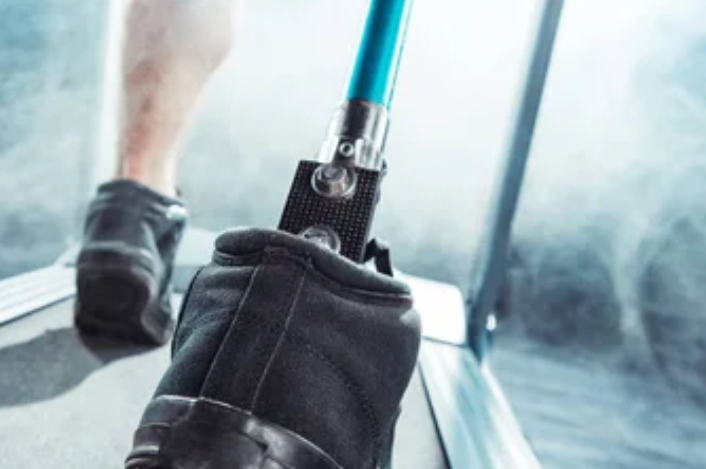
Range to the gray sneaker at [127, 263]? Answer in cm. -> I'd estimate 79.5 cm.
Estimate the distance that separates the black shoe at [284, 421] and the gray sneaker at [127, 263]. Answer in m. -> Roughly 0.395 m.
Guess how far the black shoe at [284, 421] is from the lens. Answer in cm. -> Depth: 42.8 cm.
